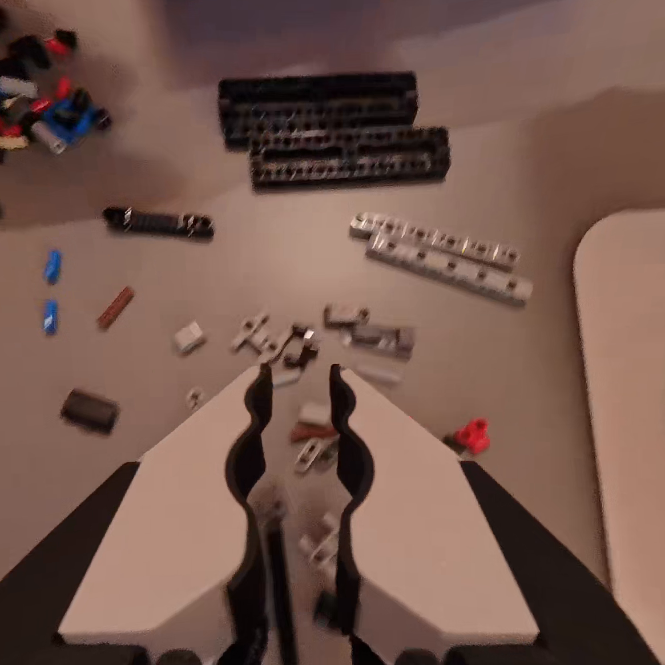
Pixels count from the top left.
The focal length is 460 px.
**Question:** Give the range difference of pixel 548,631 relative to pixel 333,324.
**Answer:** -184 millimetres.

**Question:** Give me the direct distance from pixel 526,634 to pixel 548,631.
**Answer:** 3 millimetres.

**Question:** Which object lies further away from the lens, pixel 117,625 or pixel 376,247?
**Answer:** Pixel 376,247.

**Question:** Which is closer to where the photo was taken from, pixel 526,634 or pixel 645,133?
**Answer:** Pixel 526,634.

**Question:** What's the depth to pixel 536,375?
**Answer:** 245 millimetres.

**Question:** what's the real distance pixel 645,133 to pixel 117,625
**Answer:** 333 millimetres.

